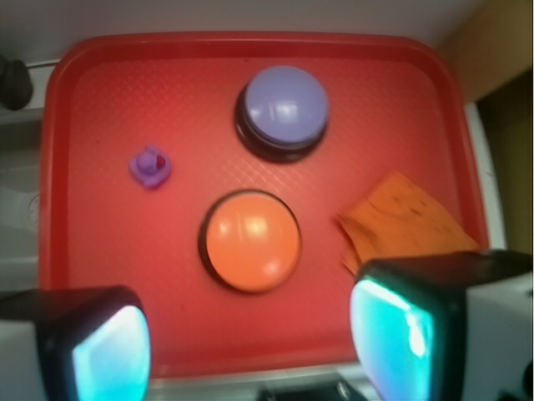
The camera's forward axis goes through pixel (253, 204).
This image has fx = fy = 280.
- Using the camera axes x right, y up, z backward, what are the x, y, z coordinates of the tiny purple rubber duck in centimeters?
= [-8.4, 3.2, -22.4]
